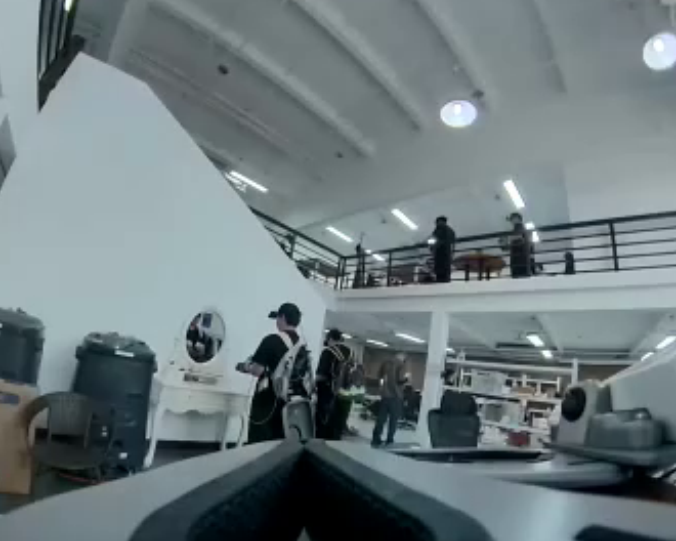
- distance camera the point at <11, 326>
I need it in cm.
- From the viewpoint of this photo, the point at <11, 326> is 119.5 cm away.
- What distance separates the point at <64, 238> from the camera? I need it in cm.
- The camera sees the point at <64, 238> at a depth of 195.9 cm.
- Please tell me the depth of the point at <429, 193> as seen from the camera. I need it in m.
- In this image, the depth of the point at <429, 193> is roughly 6.396 m.
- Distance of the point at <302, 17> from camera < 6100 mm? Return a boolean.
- True
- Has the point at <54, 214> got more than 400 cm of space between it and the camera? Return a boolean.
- False
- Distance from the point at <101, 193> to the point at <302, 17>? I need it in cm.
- The point at <101, 193> lies at a distance from the point at <302, 17> of about 410.8 cm.
